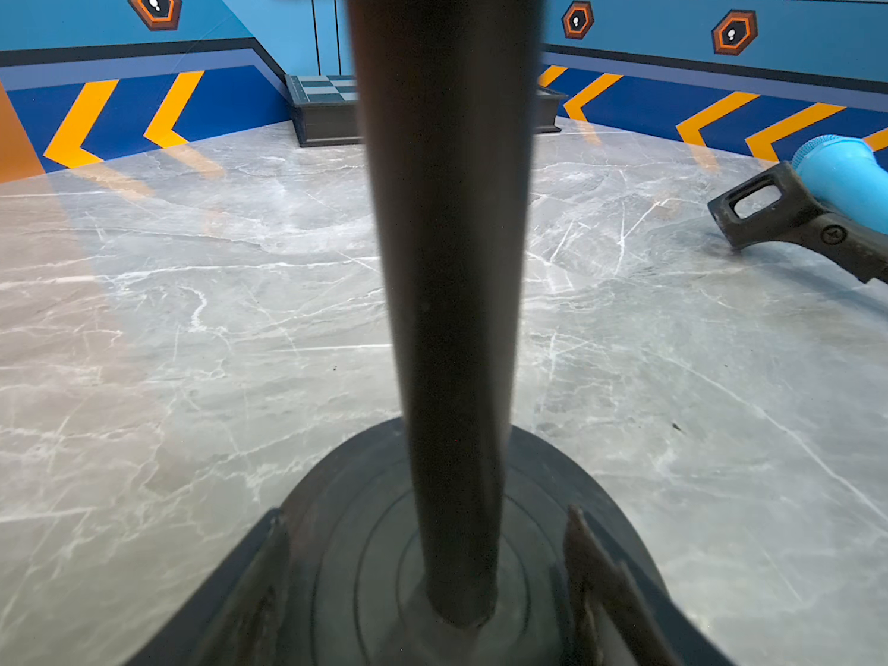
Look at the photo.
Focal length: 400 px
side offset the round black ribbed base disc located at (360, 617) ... Left by 1.6 centimeters
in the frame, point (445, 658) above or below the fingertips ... Below
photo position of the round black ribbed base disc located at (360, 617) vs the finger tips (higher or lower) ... Lower
